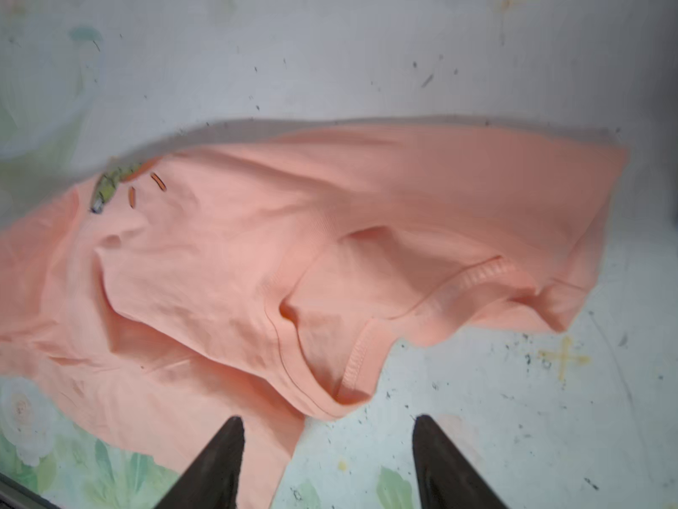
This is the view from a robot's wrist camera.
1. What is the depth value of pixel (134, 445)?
Looking through the camera, pixel (134, 445) is about 26.2 cm away.
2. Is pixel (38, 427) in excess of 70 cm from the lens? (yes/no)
no
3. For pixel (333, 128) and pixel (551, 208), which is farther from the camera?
Of the pair pixel (333, 128) and pixel (551, 208), the one farther out is pixel (333, 128).
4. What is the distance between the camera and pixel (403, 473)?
Along the camera's viewing axis, pixel (403, 473) is 20.7 cm out.
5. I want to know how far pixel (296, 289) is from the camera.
The camera sees pixel (296, 289) at a depth of 19.4 cm.
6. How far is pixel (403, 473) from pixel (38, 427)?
Taking depth into account, pixel (403, 473) and pixel (38, 427) are 44.3 cm apart.
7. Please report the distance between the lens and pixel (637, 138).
In this image, the depth of pixel (637, 138) is roughly 17.0 cm.
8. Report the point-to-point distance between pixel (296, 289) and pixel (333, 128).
Pixel (333, 128) lies at a distance from pixel (296, 289) of about 11.4 cm.
